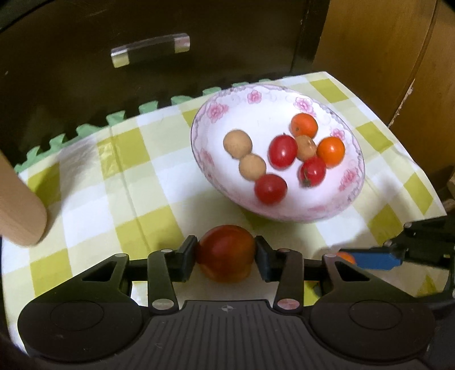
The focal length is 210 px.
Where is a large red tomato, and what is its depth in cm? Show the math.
Location: (225, 252)
Opposite edges: (225, 224), (225, 283)
Size in the image = 283 − 224 = 59 px
Physical size ≈ 3.7 cm
Distance = focal length × physical size ÷ size in the image = 210 × 3.7 ÷ 59 = 13.2 cm
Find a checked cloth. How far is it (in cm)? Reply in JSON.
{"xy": [94, 182], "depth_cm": 19.2}
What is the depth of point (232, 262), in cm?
12.1
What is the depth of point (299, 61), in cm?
29.8
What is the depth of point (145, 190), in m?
0.194
